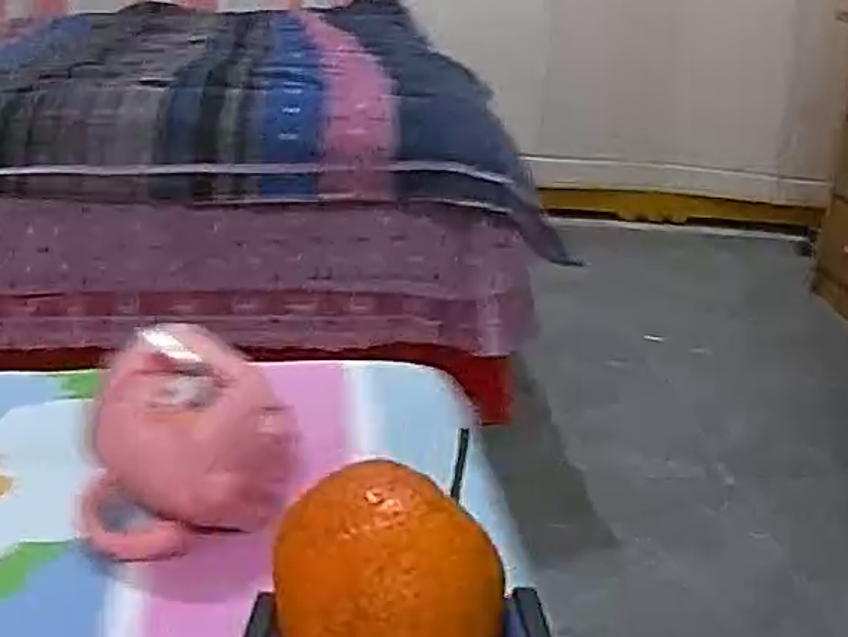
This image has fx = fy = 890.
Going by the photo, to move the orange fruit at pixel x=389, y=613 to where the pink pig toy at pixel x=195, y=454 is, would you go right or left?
left

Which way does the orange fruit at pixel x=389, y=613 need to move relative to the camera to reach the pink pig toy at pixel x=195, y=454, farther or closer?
farther

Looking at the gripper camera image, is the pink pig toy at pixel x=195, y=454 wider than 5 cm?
yes

